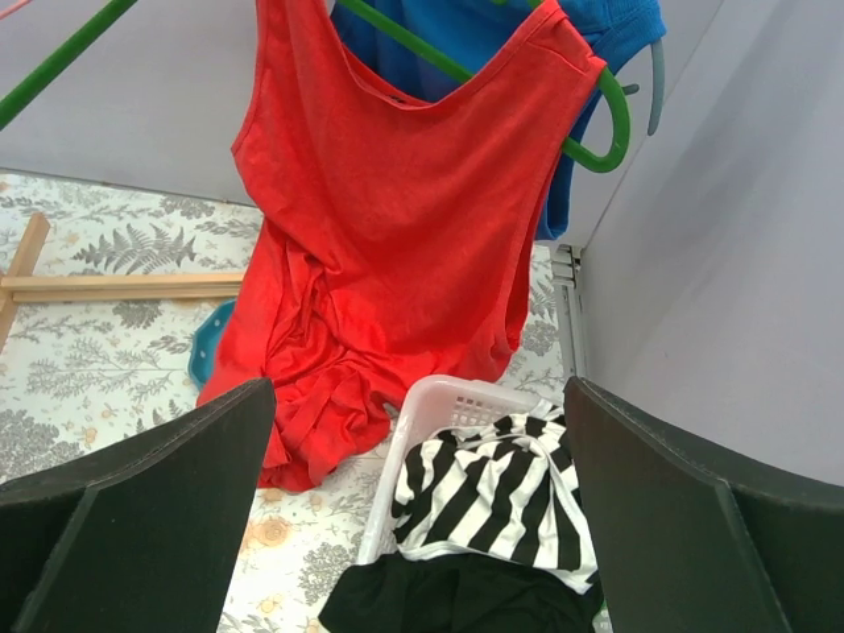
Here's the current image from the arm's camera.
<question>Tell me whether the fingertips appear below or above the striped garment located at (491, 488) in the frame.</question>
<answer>above</answer>
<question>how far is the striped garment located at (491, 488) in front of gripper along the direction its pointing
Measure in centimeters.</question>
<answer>10.6 centimeters</answer>
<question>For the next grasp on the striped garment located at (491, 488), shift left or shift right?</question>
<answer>right</answer>
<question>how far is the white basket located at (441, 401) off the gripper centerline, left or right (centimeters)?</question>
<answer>2.0 centimeters to the right</answer>
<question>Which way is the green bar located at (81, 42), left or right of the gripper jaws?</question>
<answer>left</answer>
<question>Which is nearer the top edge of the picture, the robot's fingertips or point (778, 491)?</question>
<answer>the robot's fingertips</answer>
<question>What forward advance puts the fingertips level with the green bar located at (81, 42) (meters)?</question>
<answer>0.323 meters</answer>
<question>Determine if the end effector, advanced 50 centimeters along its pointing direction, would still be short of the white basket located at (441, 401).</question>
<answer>no</answer>
